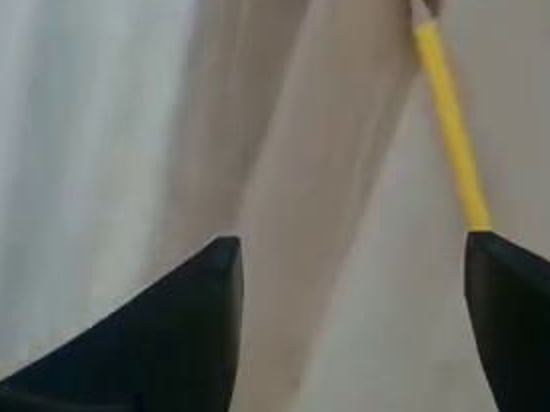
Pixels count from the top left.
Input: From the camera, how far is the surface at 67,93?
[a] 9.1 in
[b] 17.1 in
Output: [a]
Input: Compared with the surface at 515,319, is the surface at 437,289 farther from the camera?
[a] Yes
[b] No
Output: [a]
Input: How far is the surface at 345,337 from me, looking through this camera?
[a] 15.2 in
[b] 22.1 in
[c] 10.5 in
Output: [c]
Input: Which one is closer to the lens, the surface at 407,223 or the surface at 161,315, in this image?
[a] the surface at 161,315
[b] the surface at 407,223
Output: [a]
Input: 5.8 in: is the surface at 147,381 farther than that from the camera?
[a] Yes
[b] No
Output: [b]
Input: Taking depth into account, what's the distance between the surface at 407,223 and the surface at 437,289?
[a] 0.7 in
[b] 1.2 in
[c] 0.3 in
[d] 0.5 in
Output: [b]
